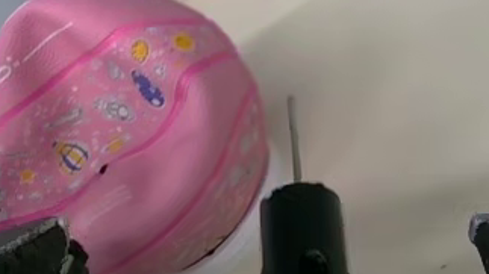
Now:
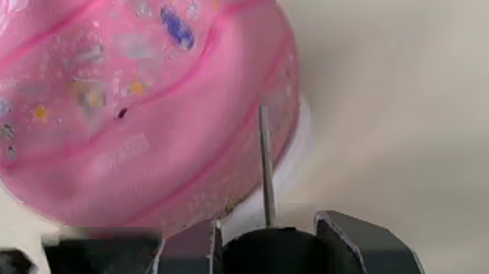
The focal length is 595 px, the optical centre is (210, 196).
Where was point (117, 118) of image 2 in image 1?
[98, 174]
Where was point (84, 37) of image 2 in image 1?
[63, 102]
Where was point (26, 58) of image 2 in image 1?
[10, 125]
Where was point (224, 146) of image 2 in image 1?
[199, 192]
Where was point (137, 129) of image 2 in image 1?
[118, 183]
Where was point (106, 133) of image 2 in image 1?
[89, 189]
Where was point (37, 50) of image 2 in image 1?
[20, 118]
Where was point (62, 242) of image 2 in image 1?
moved
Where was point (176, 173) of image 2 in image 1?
[156, 221]
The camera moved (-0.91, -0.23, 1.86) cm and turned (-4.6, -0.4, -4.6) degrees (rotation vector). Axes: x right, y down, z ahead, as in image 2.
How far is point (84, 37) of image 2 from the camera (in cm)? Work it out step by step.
Same point in image 1: (63, 102)
Lens distortion: small
With the camera's turn undone = (63, 102) rotated by (4.6, 0.4, 4.6) degrees = (75, 41)
Disparity in x = 75 − 84 = -9 px, too small to triangulate
Estimated depth ≈ 30.2 cm
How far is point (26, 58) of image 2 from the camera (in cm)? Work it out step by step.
Same point in image 1: (10, 125)
Lens distortion: small
With the camera's turn undone = (10, 125) rotated by (4.6, 0.4, 4.6) degrees = (20, 60)
Disparity in x = 20 − 26 = -6 px, too small to triangulate
Estimated depth ≈ 31.4 cm
